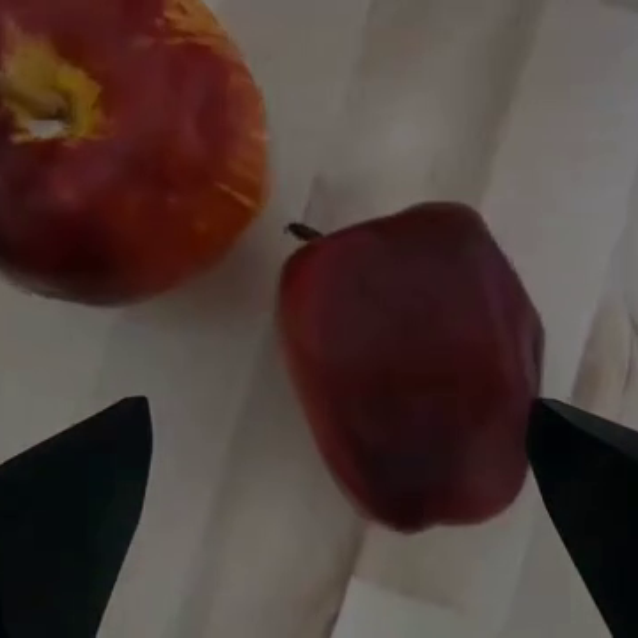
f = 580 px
Which is nearer to bumping into the top border of the picture: the dark maroon apple seen at [410, 362] or the red-and-yellow apple seen at [75, 151]? The red-and-yellow apple
After mirroring the image left-to-right, on which side of the gripper, left or right, would the red-and-yellow apple seen at [75, 151] sit? Right
An instruction says 'move ___ from the red-and-yellow apple seen at [75, 151] to reach the dark maroon apple seen at [410, 362]' in the camera's view. Which word would make it wrong, left or right? Left
